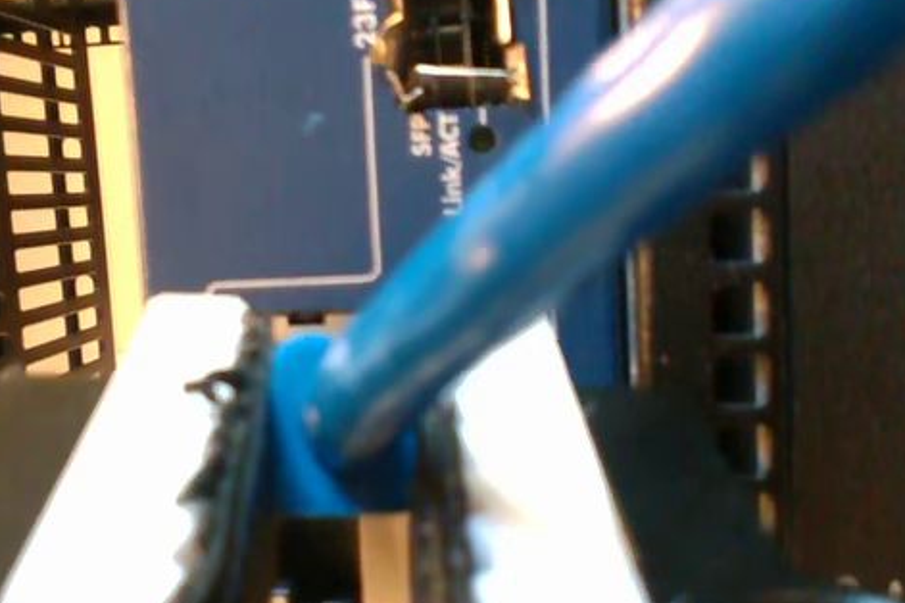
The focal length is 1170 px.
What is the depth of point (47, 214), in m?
0.472
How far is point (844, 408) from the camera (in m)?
0.091
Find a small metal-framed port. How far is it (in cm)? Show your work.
Location: (446, 50)
Endpoints: (388, 15), (511, 4)
Apparent span = sqrt((511 - 388)**2 + (15 - 4)**2) = 123 px
Actual span ~ 1.1 cm
Distance from the camera = focal length * actual span / apparent span = 1170 * 1.1 / 123 = 10.5 cm
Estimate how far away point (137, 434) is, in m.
0.083
